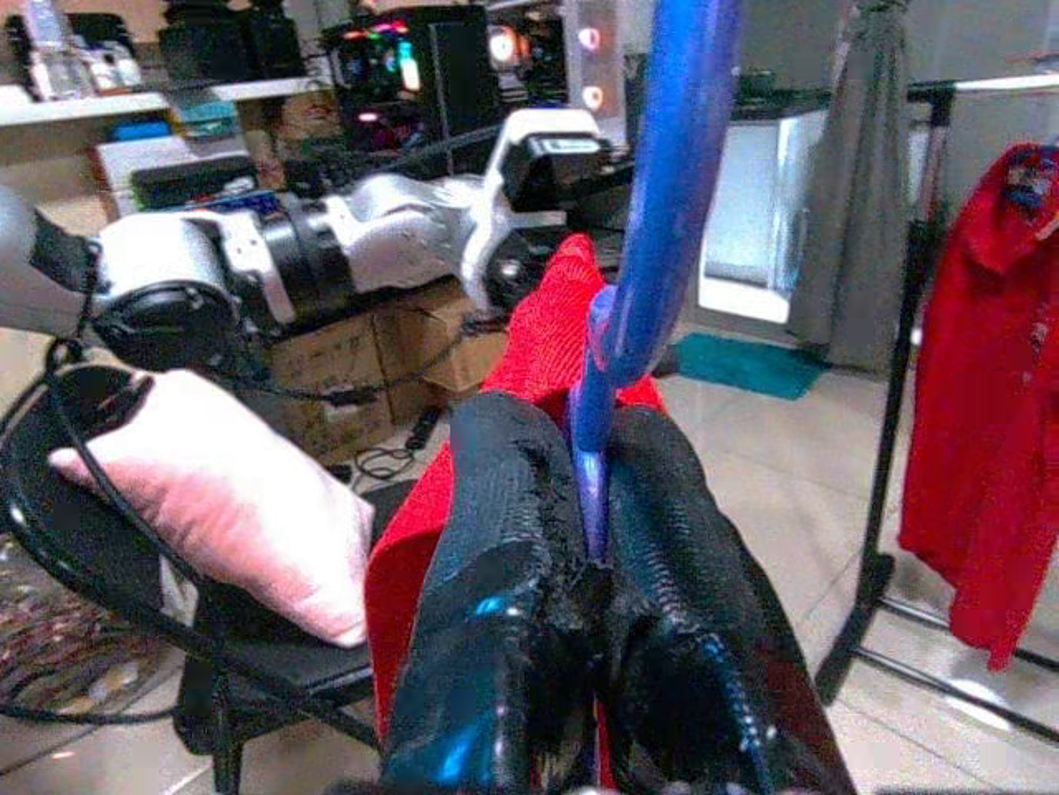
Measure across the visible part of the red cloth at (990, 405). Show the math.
Real span ~ 64.8 cm
Edge pixels: (969, 642), (1014, 148)
Span in pixels = sqrt((1014 - 969)**2 + (642 - 148)**2) = 496 px
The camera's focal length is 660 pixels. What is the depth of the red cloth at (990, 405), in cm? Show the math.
Depth = focal length * real span / span in pixels = 660 * 64.8 / 496 = 86.2 cm
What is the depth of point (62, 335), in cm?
33.4
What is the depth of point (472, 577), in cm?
6.0
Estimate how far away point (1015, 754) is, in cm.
91.4
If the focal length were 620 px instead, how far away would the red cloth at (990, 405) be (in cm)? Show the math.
Depth = focal length * real span / span in pixels = 620 * 64.8 / 496 = 81.0 cm
